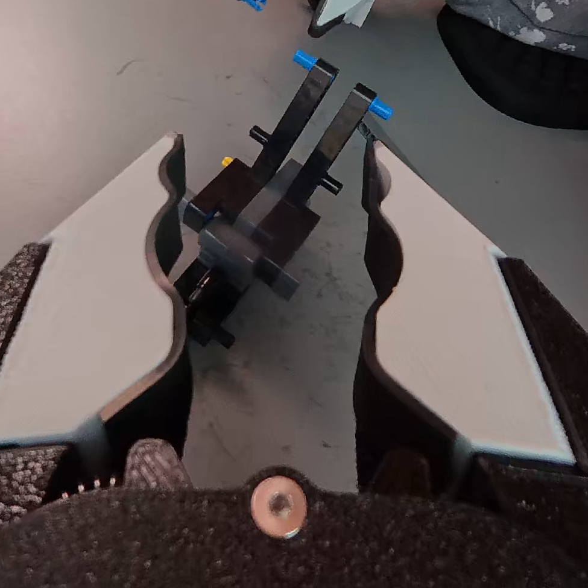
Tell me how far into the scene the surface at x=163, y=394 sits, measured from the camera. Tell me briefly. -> The distance from the camera to the surface at x=163, y=394 is 7.4 centimetres.
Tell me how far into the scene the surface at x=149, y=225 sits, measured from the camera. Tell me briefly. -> The distance from the camera to the surface at x=149, y=225 is 9.6 centimetres.
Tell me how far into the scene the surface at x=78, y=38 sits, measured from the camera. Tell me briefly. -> The distance from the camera to the surface at x=78, y=38 is 22.7 centimetres.
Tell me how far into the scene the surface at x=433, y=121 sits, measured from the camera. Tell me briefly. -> The distance from the camera to the surface at x=433, y=121 is 28.1 centimetres.
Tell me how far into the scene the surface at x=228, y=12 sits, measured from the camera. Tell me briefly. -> The distance from the camera to the surface at x=228, y=12 is 26.8 centimetres.
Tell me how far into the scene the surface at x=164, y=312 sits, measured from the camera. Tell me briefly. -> The distance from the camera to the surface at x=164, y=312 is 8.1 centimetres.
